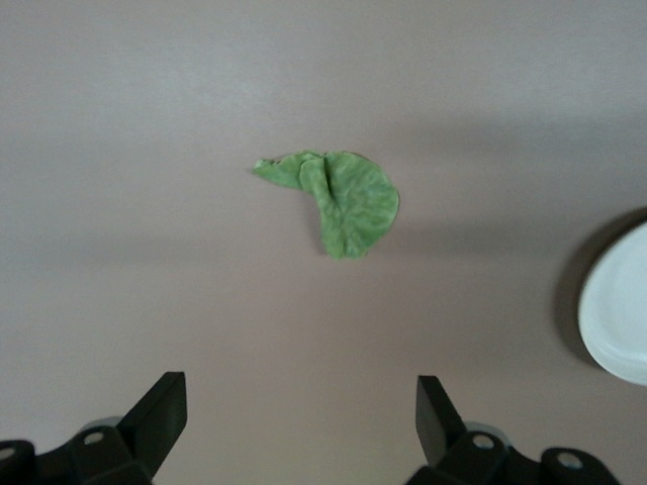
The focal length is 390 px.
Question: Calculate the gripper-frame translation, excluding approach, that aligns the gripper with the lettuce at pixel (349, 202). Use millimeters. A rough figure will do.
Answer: right by 33 millimeters and up by 86 millimeters

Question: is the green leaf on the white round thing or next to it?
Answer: The leaf isn't on it, it lies on the bare surface to the left of the white round thing.

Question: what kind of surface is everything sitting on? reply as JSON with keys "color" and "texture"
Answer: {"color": "light grey-beige", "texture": "smooth, plain"}

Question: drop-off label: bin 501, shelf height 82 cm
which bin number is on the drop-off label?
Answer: bin 501

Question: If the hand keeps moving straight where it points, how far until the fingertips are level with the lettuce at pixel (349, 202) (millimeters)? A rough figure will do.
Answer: 238 millimeters

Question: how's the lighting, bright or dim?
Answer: It's fairly dim and soft, with a faint brighter patch on the surface toward the upper left.

